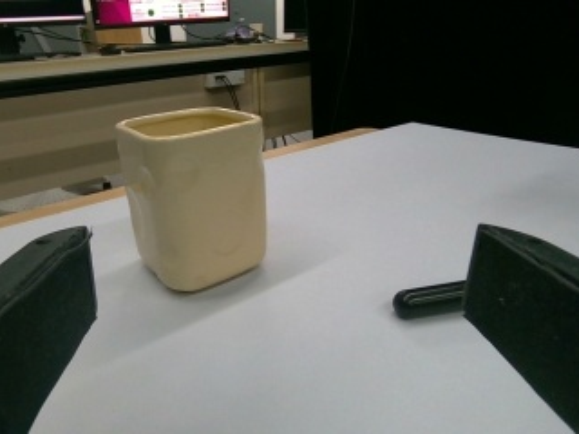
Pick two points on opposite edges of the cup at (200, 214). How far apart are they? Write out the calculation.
Real size: about 13.1 cm
Opposite edges: (186, 111), (211, 285)
Size in pixels = sqrt((211 - 186)^2 + (285 - 111)^2) = 176 px
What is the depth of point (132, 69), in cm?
113.0
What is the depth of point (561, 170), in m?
0.44
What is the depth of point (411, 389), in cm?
18.7
